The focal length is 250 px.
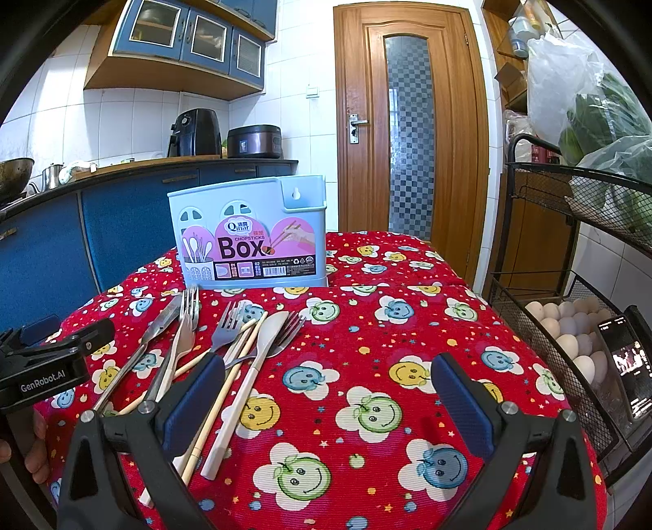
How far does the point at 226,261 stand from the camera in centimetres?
27.4

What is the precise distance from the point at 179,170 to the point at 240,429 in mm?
841

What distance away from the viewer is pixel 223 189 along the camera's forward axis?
0.788ft

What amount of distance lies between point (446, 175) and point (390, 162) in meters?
0.319

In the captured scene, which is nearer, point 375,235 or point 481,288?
point 375,235

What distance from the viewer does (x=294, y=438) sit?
0.122 metres

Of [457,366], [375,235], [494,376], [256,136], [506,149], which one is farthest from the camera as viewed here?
[256,136]

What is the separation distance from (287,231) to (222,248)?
7.7 cm

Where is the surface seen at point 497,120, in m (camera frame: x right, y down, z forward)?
(0.939, -0.895, 0.917)

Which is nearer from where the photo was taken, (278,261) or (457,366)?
(457,366)

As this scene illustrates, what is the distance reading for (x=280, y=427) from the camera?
129 mm

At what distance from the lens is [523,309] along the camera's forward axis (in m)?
0.279

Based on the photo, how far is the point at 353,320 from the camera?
23.1 centimetres

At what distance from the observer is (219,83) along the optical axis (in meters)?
0.989

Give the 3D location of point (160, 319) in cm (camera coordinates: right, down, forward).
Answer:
(-17.6, 3.9, 22.0)

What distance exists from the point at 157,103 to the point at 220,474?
1555 mm

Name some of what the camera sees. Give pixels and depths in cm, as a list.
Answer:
- box (249, 232): 25.7 cm

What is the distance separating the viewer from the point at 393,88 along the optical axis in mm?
1043
